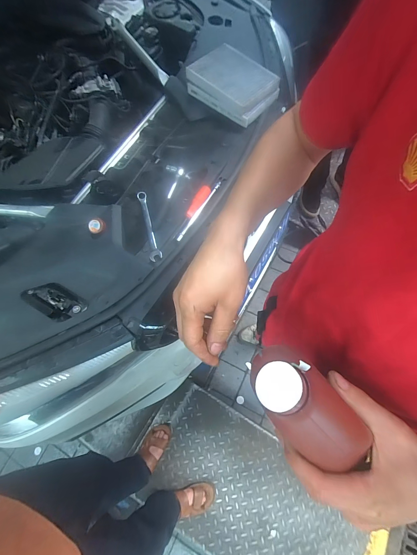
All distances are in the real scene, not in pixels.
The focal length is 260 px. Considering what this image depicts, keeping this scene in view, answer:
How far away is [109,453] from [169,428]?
1.024 feet

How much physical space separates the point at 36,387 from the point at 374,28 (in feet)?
2.579

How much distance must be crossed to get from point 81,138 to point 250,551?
1.636 meters

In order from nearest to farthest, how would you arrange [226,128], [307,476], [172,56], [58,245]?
[307,476]
[58,245]
[226,128]
[172,56]

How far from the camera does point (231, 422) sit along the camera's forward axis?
1.160m

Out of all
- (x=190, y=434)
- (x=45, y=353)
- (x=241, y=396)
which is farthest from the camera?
(x=241, y=396)

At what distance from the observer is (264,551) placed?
3.344ft

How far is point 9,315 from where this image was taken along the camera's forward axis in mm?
606

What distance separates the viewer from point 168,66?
0.991 metres

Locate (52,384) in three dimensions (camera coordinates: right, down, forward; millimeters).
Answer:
(-362, 249, 592)

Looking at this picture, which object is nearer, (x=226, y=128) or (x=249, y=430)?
(x=226, y=128)

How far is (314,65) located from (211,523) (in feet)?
6.045

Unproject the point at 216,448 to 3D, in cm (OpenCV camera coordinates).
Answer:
(3.7, 75.2, 112.1)

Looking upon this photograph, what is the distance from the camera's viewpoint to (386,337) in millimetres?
239

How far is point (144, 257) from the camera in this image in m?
0.642

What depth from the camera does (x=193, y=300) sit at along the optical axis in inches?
10.46

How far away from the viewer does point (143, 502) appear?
1.042 metres

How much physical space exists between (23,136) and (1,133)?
11.4cm

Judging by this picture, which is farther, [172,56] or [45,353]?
[172,56]

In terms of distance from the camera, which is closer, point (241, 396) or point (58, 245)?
point (58, 245)

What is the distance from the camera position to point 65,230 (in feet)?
2.186

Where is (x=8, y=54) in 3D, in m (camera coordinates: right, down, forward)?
(-0.788, -0.878, 1.006)

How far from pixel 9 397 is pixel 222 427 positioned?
2.868 ft
